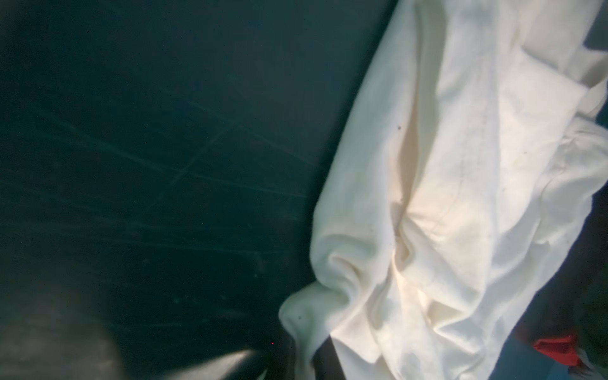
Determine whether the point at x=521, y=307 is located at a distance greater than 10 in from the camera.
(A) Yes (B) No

(B)

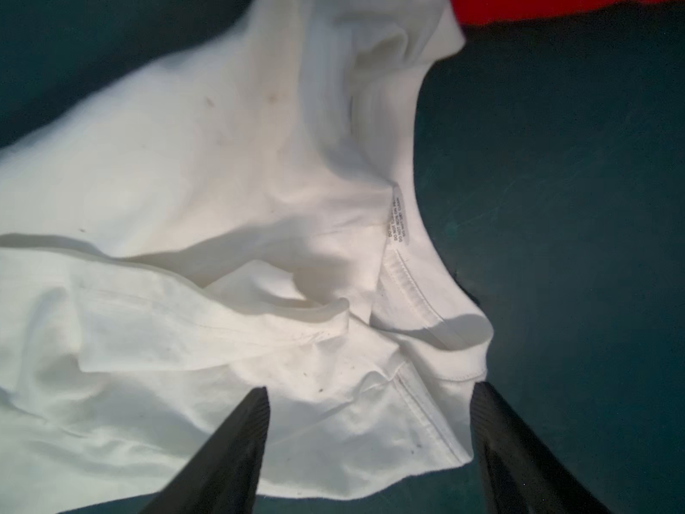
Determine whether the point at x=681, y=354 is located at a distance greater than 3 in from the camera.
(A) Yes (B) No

(A)

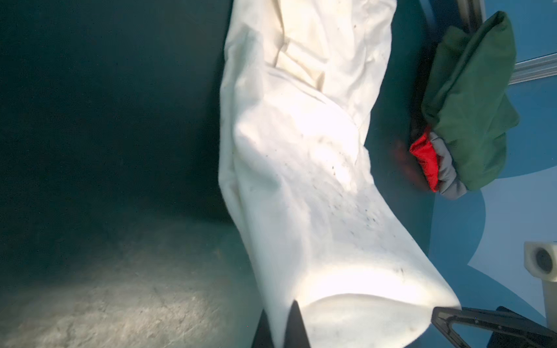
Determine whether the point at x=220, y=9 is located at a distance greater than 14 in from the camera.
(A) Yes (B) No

(B)

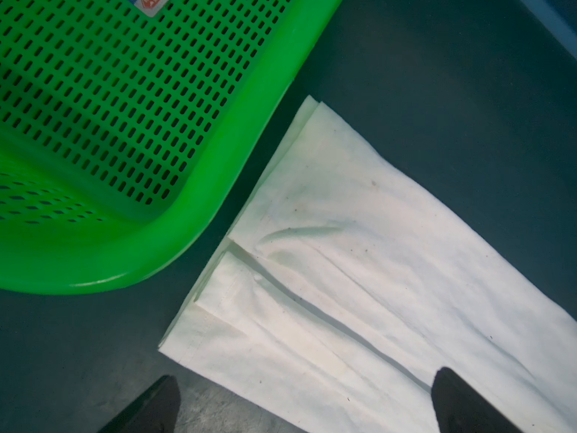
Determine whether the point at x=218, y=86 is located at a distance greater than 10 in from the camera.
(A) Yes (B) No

(B)

